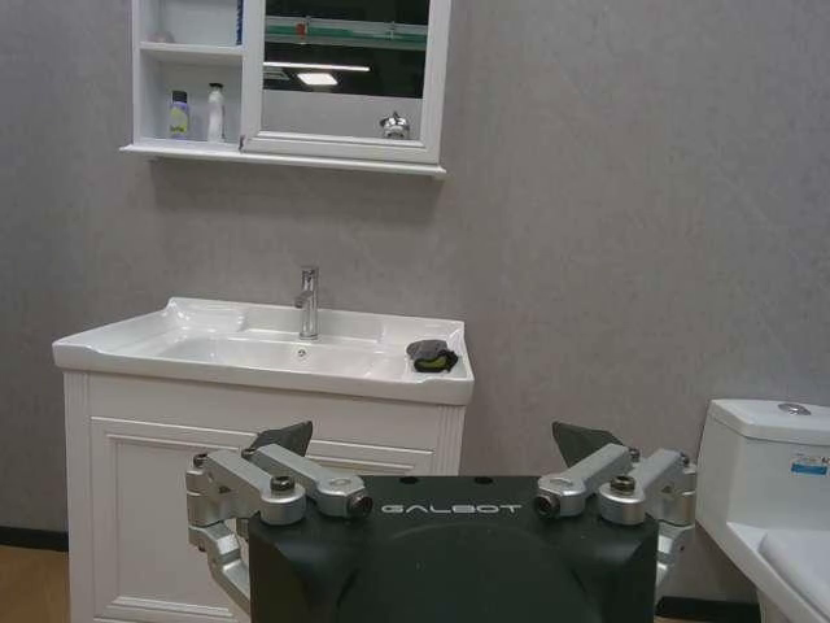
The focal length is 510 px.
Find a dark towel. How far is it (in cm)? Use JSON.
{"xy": [431, 356], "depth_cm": 106.4}
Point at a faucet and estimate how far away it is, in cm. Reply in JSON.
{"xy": [306, 301], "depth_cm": 127.1}
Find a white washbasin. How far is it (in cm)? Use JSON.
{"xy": [197, 340], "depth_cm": 121.7}
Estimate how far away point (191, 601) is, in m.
1.006
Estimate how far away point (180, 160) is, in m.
1.317
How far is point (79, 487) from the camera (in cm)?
97.1
